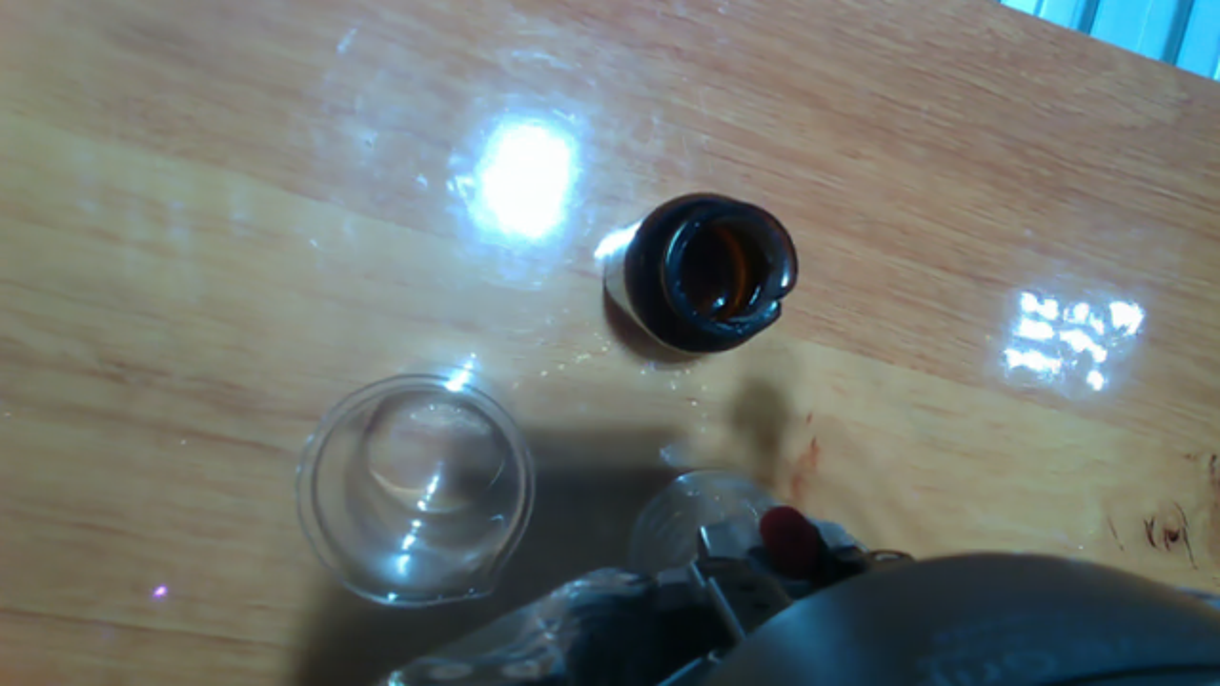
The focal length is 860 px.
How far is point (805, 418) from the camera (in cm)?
37.7
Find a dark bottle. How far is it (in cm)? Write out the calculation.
Pixel: (700, 275)
Edges: (648, 331), (767, 212)
Size in the image = √((767 - 648)² + (331 - 212)²) = 168 px
True size ≈ 5.5 cm
Depth = focal length · true size / size in the image = 860 · 5.5 / 168 = 28.2 cm
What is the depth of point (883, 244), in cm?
37.8
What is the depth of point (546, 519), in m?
0.36
